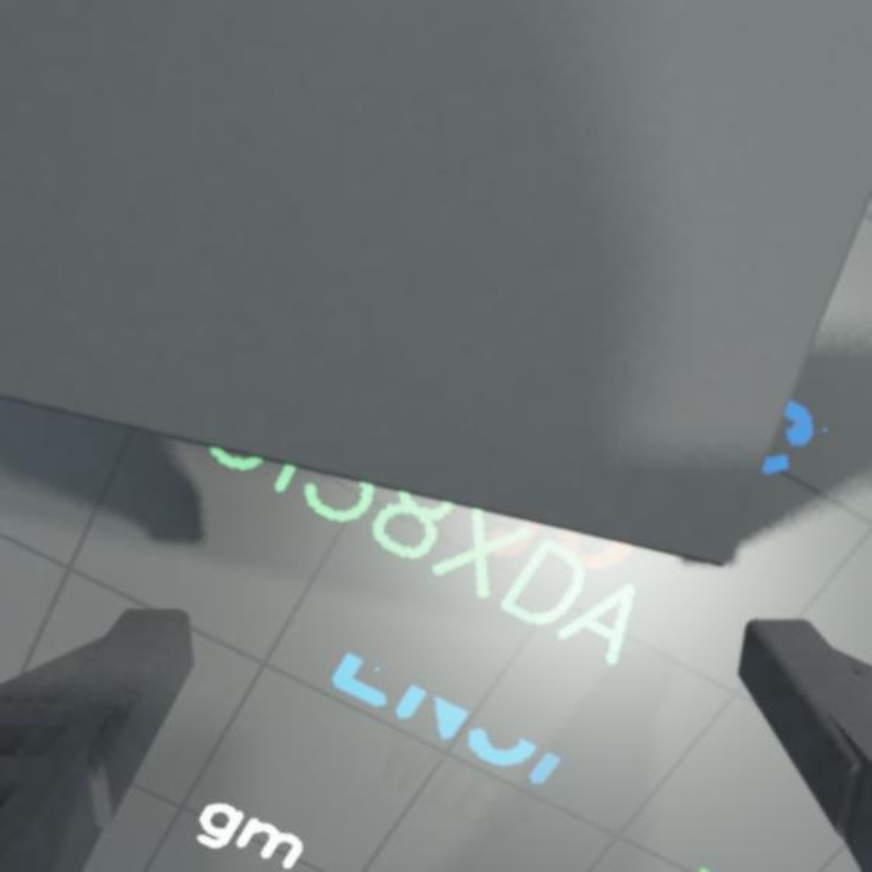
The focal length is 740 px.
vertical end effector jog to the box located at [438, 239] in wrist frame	5 centimetres up
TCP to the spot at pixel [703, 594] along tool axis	2 centimetres
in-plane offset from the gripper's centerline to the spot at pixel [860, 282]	5 centimetres right, 4 centimetres up
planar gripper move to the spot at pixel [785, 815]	5 centimetres right, 4 centimetres down
